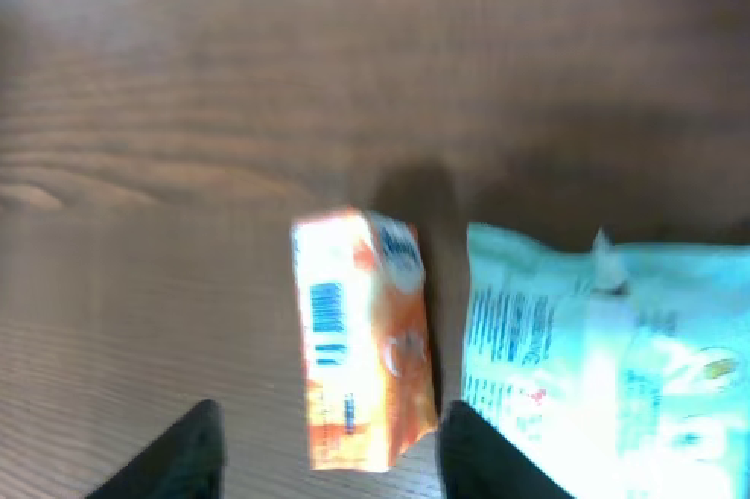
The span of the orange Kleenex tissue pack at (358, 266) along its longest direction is 72 mm.
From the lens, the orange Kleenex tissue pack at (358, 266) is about 136 mm away.
